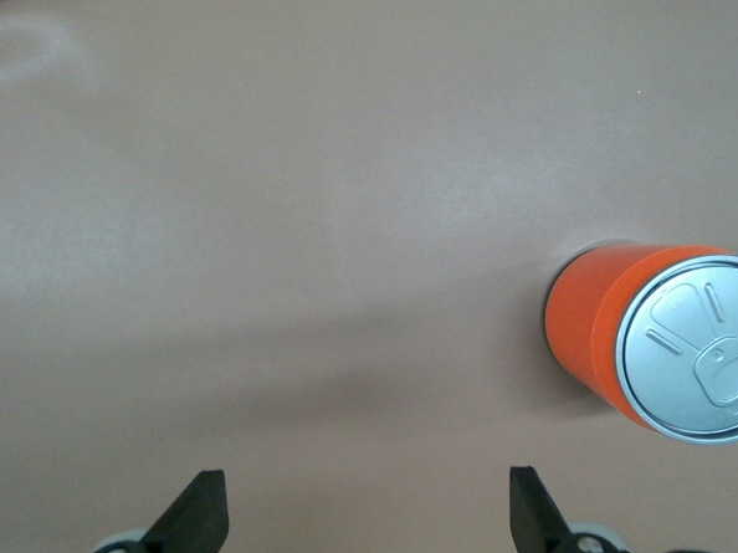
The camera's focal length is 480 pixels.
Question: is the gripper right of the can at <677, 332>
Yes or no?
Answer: No

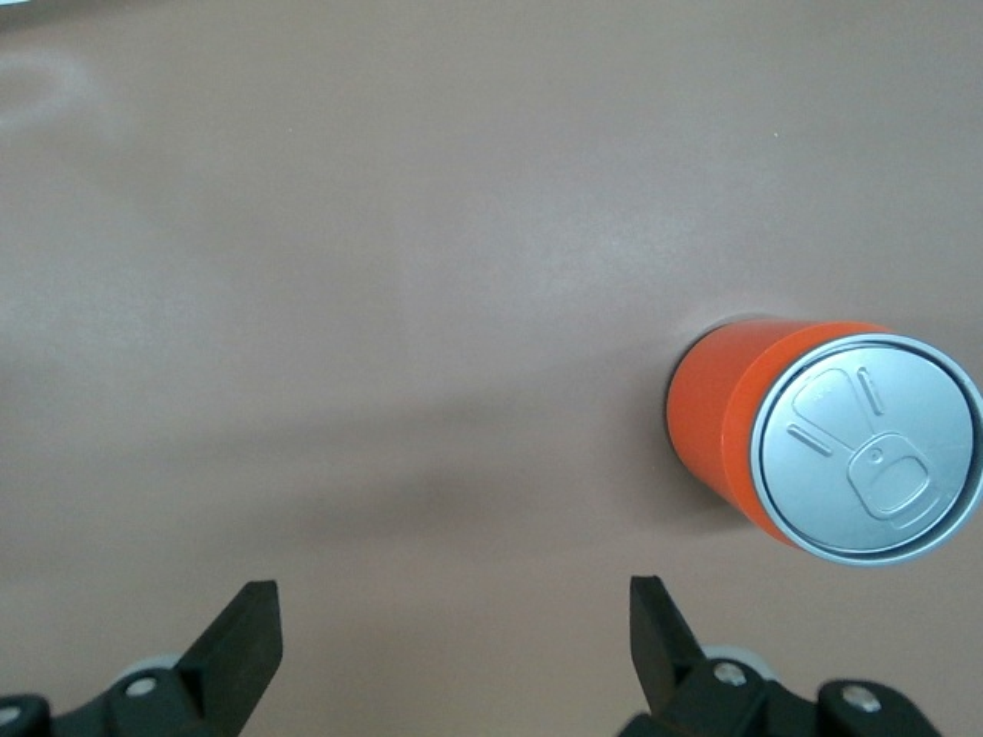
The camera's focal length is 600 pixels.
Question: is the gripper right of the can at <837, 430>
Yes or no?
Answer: No

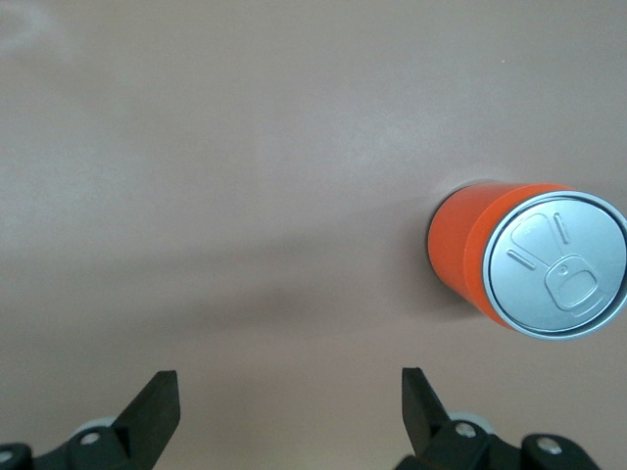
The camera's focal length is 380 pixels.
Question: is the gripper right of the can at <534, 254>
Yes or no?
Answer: No

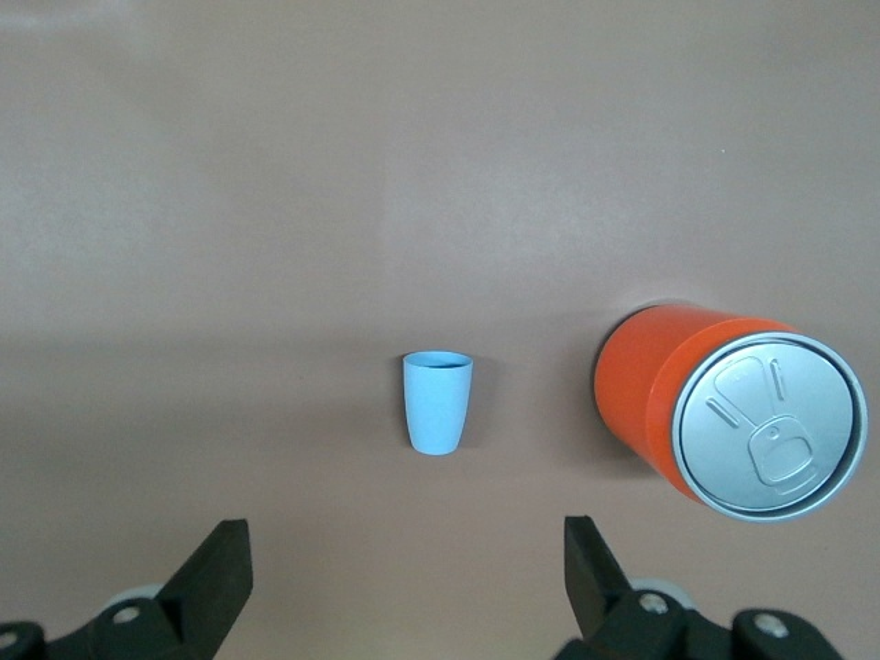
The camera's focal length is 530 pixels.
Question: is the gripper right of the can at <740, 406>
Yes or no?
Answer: No

